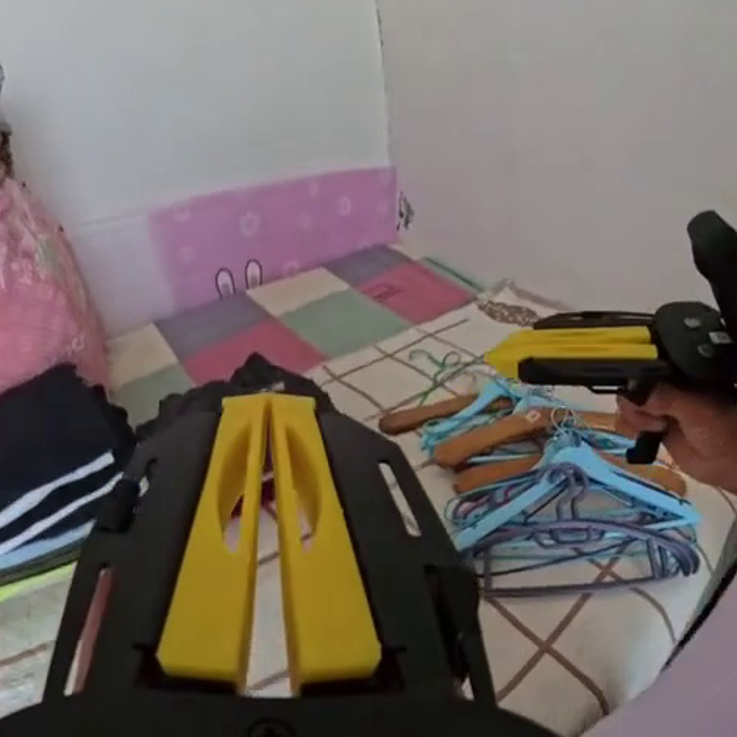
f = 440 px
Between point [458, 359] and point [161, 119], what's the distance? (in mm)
1319mm
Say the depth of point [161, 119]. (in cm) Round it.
129cm
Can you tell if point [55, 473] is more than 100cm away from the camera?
No
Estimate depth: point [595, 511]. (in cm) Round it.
89cm
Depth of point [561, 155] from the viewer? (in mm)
1454mm
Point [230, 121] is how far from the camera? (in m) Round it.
1.47m
